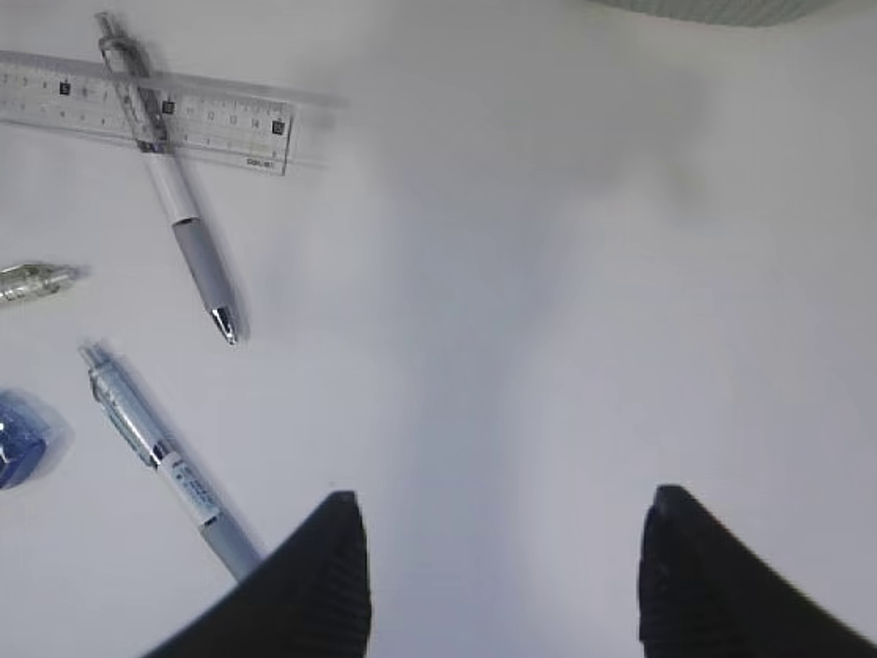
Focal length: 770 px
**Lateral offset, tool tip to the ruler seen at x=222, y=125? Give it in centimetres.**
left by 11.0 centimetres

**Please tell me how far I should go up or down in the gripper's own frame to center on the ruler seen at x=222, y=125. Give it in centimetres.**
up by 2.4 centimetres

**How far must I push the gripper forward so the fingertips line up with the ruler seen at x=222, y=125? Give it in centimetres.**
23.4 centimetres

